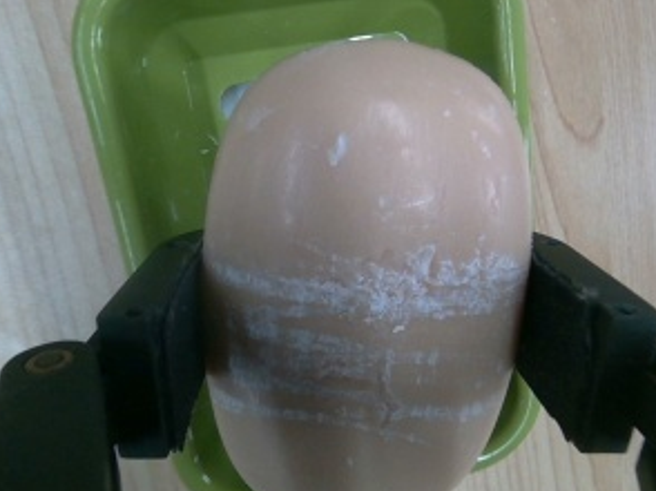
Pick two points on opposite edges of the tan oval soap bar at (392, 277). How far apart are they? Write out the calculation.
True size ~ 4.7 cm
Edge pixels: (204, 277), (525, 277)
Size in pixels = 525 - 204 = 321 px
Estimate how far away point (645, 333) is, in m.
0.065
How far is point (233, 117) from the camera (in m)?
0.070
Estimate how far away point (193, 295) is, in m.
0.073
